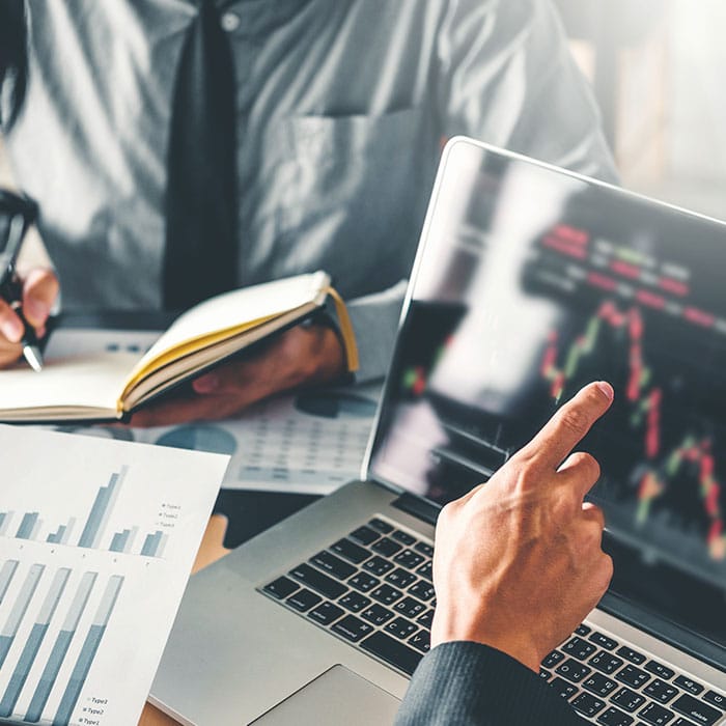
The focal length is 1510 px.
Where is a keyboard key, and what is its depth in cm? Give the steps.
Position in the image: (392, 651)
Opposite edges: (366, 638), (417, 664)
Span in pixels = √((417 - 366)² + (664 - 638)²) = 57 px
Actual span ≈ 4.6 cm
Distance = focal length · actual span / span in pixels = 1510 · 4.6 / 57 = 121.9 cm
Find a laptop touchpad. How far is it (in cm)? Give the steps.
Position in the image: (334, 702)
Opposite edges: (252, 722), (396, 698)
Span in pixels = √((396 - 252)² + (722 - 698)²) = 146 px
Actual span ≈ 11.4 cm
Distance = focal length · actual span / span in pixels = 1510 · 11.4 / 146 = 117.9 cm
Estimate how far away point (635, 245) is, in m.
1.26
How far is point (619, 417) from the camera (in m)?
1.26
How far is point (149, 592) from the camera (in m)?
1.18
